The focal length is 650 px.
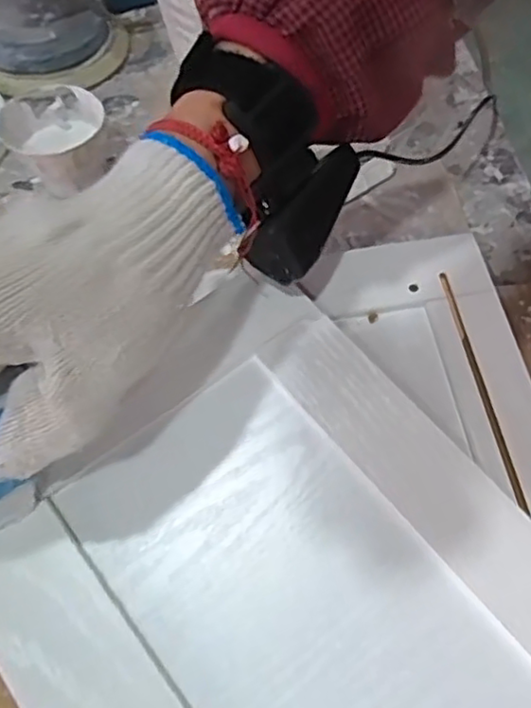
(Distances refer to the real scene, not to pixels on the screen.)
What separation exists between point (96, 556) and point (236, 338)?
0.346 feet

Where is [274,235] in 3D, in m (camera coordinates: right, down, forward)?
(0.007, -0.050, 0.273)

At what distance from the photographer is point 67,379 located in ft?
0.726

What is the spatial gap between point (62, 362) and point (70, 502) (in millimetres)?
79

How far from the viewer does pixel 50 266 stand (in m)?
0.212

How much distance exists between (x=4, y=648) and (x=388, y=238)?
11.87 inches

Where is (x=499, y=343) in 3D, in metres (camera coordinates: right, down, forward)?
(0.119, -0.006, 0.306)

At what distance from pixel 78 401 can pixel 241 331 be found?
0.318 ft

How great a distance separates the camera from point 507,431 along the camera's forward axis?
0.945 ft

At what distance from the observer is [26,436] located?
0.228 m

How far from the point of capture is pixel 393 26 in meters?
0.249

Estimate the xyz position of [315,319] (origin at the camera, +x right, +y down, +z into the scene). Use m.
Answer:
(0.027, -0.017, 0.302)

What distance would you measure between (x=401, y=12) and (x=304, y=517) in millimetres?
205

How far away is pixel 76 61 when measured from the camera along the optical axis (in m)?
0.508

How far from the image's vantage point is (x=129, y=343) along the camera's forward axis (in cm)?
22.3

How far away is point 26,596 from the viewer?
260 millimetres

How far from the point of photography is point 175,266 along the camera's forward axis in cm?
23.0
